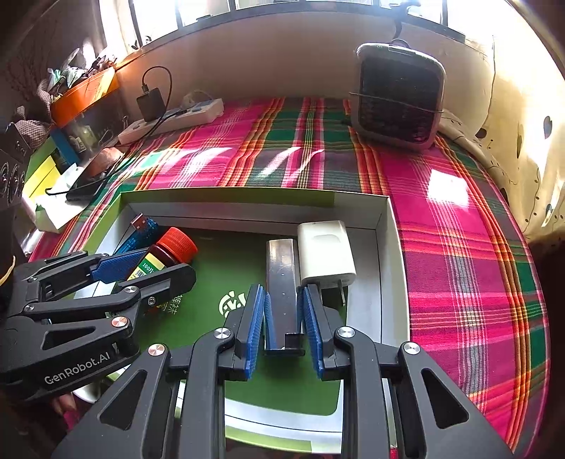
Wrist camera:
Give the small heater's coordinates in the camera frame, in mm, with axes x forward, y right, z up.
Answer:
(186, 134, 158)
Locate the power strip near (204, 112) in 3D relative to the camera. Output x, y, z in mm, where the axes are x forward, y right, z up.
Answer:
(320, -133, 219)
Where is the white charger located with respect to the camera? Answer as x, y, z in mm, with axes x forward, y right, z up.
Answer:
(128, 26, -7)
